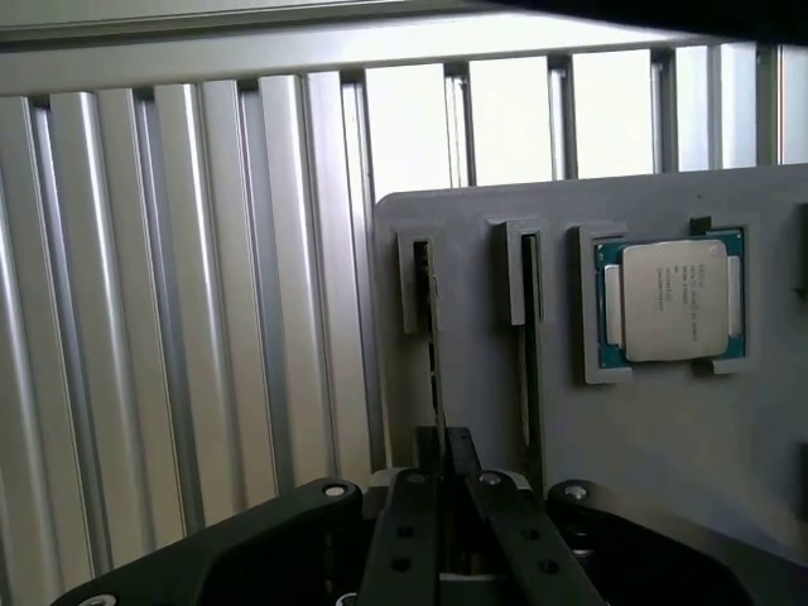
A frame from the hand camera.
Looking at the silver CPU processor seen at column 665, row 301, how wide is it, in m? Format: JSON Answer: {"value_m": 0.045}
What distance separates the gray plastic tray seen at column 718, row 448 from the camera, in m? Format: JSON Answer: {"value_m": 0.191}
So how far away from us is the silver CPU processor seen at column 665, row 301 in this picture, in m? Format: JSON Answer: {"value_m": 0.171}
